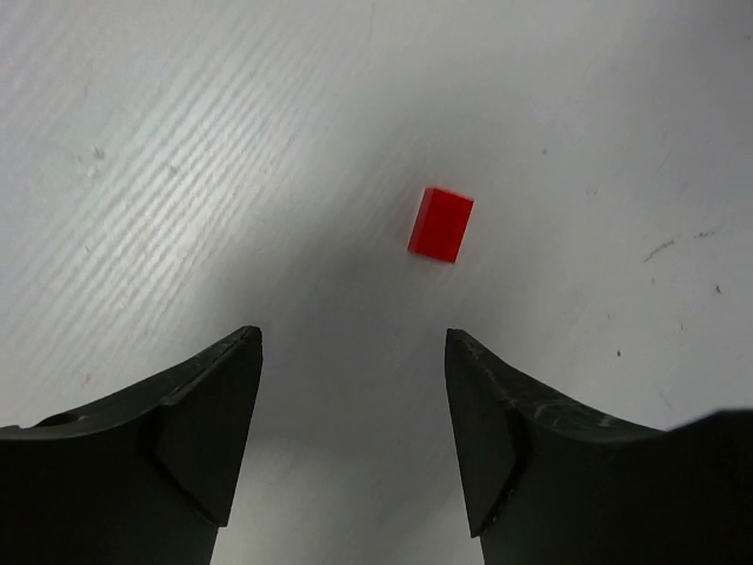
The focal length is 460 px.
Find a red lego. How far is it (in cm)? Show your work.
Position in the image: (445, 211)
Edge pixels: (431, 257), (450, 192)
Size in the image = √((450 - 431)² + (257 - 192)²) = 68 px
Real size ≈ 2.3 cm
Depth = focal length · real size / size in the image = 460 · 2.3 / 68 = 15.6 cm
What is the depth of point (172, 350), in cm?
15.8
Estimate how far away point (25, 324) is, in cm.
14.8
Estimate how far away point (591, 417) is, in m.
0.077
